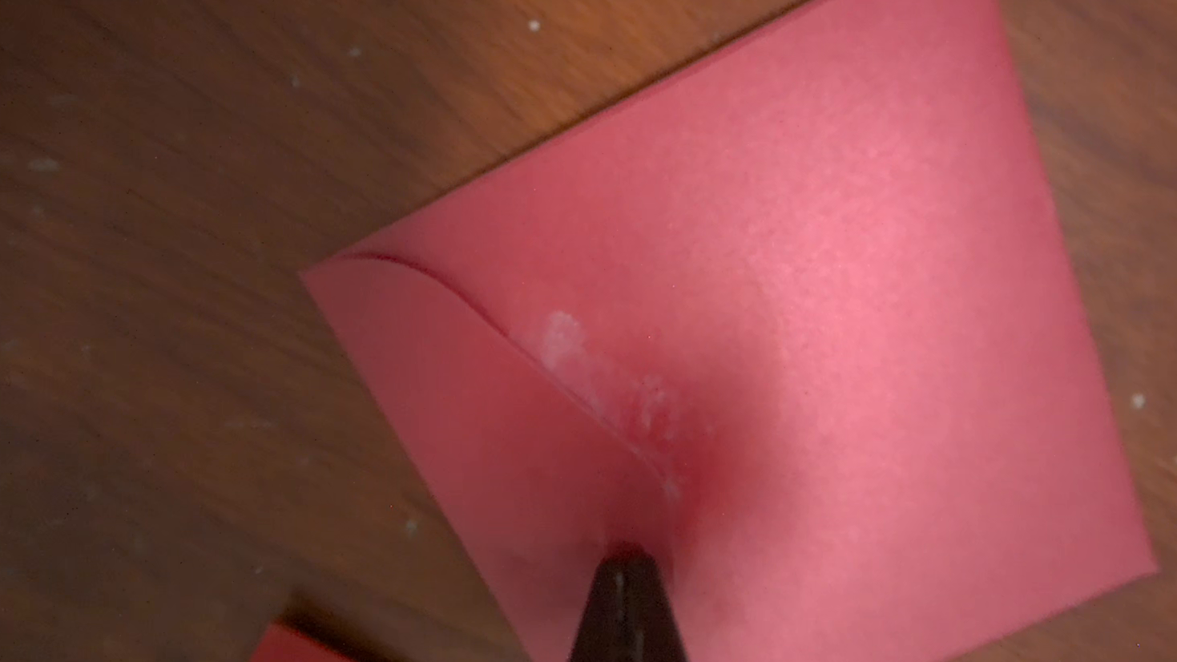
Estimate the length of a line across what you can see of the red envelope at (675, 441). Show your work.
Physical span ≈ 11.0 cm
Edges: (466, 549), (1063, 243)
Apparent span = √((1063 - 466)² + (549 - 243)²) = 671 px
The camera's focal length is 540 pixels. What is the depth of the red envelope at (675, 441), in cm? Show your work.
Distance from the camera = focal length · physical span / apparent span = 540 · 11.0 / 671 = 8.9 cm
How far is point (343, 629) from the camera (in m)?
0.10
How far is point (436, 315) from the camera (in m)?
0.09
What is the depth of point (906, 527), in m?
0.09
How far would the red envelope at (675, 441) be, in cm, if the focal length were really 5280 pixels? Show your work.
Distance from the camera = focal length · physical span / apparent span = 5280 · 11.0 / 671 = 86.6 cm
